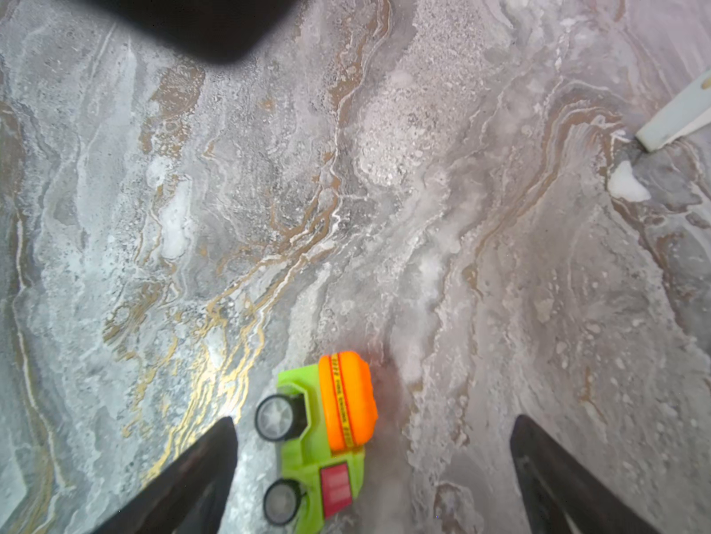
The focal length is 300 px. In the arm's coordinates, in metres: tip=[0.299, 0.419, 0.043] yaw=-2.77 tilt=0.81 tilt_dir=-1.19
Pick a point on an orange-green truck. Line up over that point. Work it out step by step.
Orange-green truck: pixel (319, 435)
Where the gripper would land: (371, 429)
Gap right in the image ≈ -0.018 m
Gap up in the image ≈ -0.002 m
Image right, in the arm's axes = (cos(yaw), sin(yaw)) = (cos(-2.77), sin(-2.77)) = (-0.932, -0.363)
Image up, in the arm's axes = (-sin(yaw), cos(yaw)) = (0.363, -0.932)
Move = gap right × image right + gap up × image up = -0.018 × (-0.932, -0.363) + (-0.002) × (0.363, -0.932) = (0.016, 0.008) m
Goal = tip + move = (0.299, 0.419) + (0.016, 0.008) = (0.315, 0.427) m
Length of the move = √(0.016² + 0.008²) = 0.018 m
Lined up before the move (within 0.02 m)? 0.018 < 0.02, so yes
